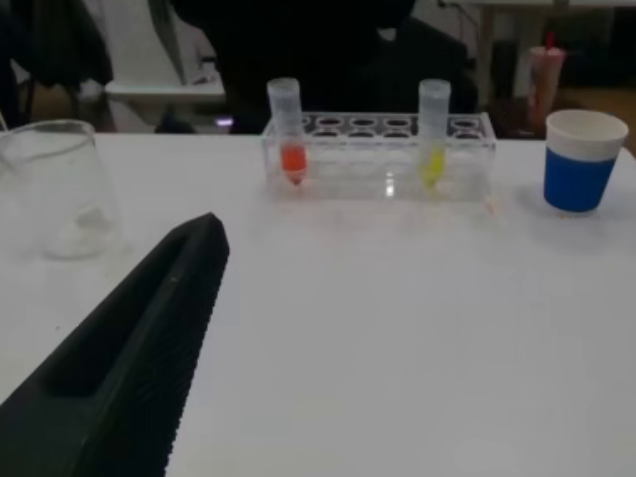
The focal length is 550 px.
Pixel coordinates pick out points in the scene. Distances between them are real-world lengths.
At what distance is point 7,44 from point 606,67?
9.373 ft

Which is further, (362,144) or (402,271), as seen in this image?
(362,144)

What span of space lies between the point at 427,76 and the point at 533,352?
98.0 cm

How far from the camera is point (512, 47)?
2.790m

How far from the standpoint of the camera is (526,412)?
34.4 centimetres

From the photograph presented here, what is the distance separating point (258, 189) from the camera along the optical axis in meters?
0.632

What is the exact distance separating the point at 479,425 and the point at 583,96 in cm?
290.8

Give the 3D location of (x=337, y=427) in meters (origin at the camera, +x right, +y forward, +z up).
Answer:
(0.013, 0.352, -0.123)

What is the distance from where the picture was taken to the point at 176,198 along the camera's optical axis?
0.628m

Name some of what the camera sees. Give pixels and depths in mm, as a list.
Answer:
- red tube (290,141): 586 mm

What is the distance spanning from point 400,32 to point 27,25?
1977 mm

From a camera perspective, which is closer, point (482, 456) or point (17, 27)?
point (482, 456)

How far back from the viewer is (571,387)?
356mm

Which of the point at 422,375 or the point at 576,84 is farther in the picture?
the point at 576,84

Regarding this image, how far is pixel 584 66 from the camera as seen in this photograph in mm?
2884

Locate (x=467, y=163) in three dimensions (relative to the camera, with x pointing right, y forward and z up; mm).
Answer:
(160, 564, 80)

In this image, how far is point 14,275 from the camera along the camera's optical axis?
527 millimetres

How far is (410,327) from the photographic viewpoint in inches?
16.66
